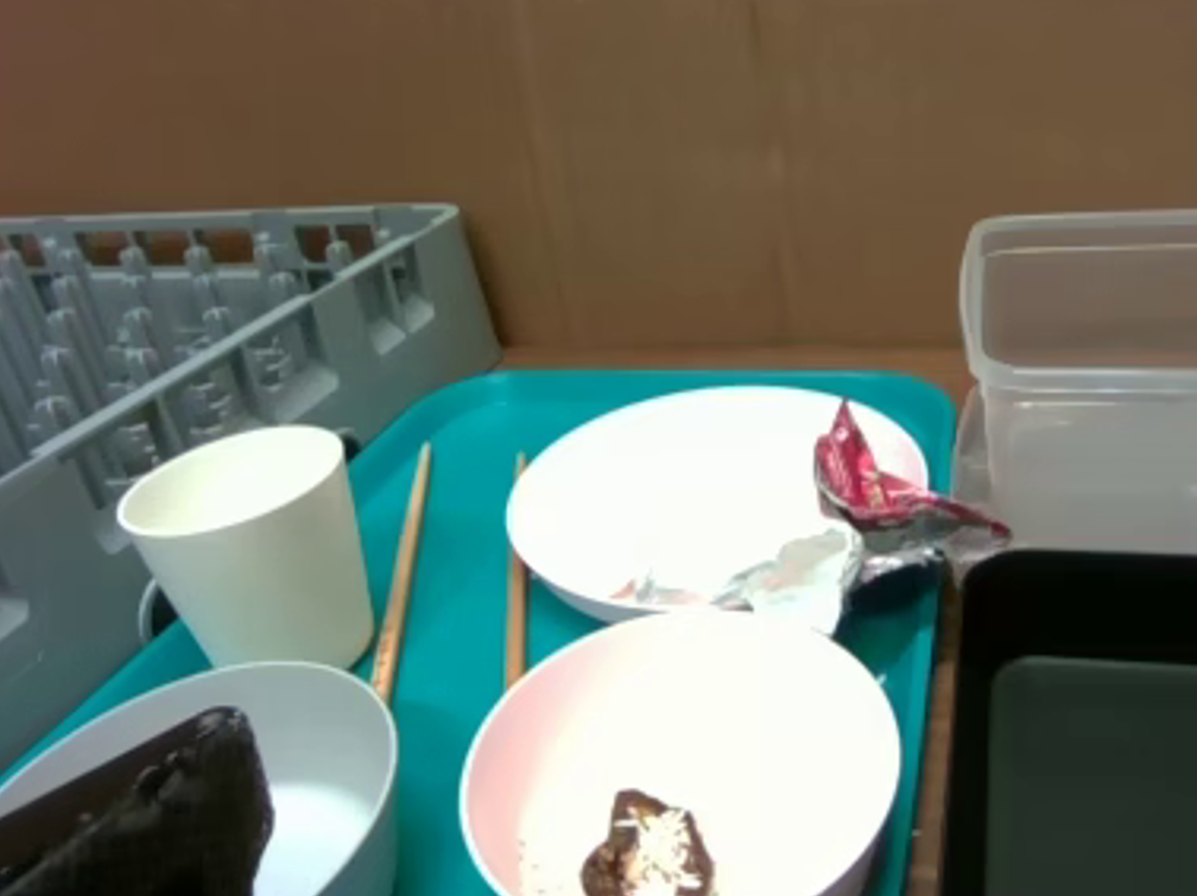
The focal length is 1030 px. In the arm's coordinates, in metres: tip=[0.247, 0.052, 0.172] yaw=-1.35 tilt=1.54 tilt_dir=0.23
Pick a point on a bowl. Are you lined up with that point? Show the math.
Bowl: at (714, 710)
Where the gripper would land if lowered vertically: below the picture
Gap right in the picture ≈ -0.029 m
Gap up in the picture ≈ 0.181 m
Picture right, in the arm's axes = (cos(yaw), sin(yaw)) = (cos(-1.35), sin(-1.35)) = (0.219, -0.976)
Picture up, in the arm's axes = (-sin(yaw), cos(yaw)) = (0.976, 0.219)
Move = gap right × picture right + gap up × picture up = -0.029 × (0.219, -0.976) + 0.181 × (0.976, 0.219) = (0.170, 0.068) m
New position = tip + move = (0.247, 0.052) + (0.170, 0.068) = (0.417, 0.120) m
Distance to move = √(0.170² + 0.068²) = 0.183 m
Lined up (within 0.02 m)? 0.183 ≥ 0.02, so no
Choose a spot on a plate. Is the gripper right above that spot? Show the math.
Plate: at (672, 489)
Where the gripper would land if lowered vertically: below the picture
Gap right in the picture ≈ -0.059 m
Gap up in the picture ≈ 0.354 m
Picture right, in the arm's axes = (cos(yaw), sin(yaw)) = (cos(-1.35), sin(-1.35)) = (0.219, -0.976)
Picture up, in the arm's axes = (-sin(yaw), cos(yaw)) = (0.976, 0.219)
Move = gap right × picture right + gap up × picture up = -0.059 × (0.219, -0.976) + 0.354 × (0.976, 0.219) = (0.333, 0.135) m
New position = tip + move = (0.247, 0.052) + (0.333, 0.135) = (0.580, 0.187) m
Distance to move = √(0.333² + 0.135²) = 0.359 m
Lined up (within 0.02 m)? 0.359 ≥ 0.02, so no
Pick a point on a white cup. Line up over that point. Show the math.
White cup: at (270, 574)
Where the gripper would land if lowered vertically: below the picture
Gap right in the picture ≈ -0.184 m
Gap up in the picture ≈ 0.223 m
Picture right, in the arm's axes = (cos(yaw), sin(yaw)) = (cos(-1.35), sin(-1.35)) = (0.219, -0.976)
Picture up, in the arm's axes = (-sin(yaw), cos(yaw)) = (0.976, 0.219)
Move = gap right × picture right + gap up × picture up = -0.184 × (0.219, -0.976) + 0.223 × (0.976, 0.219) = (0.177, 0.228) m
New position = tip + move = (0.247, 0.052) + (0.177, 0.228) = (0.424, 0.280) m
Distance to move = √(0.177² + 0.228²) = 0.289 m
Lined up already (within 0.02 m)? 0.289 ≥ 0.02, so no
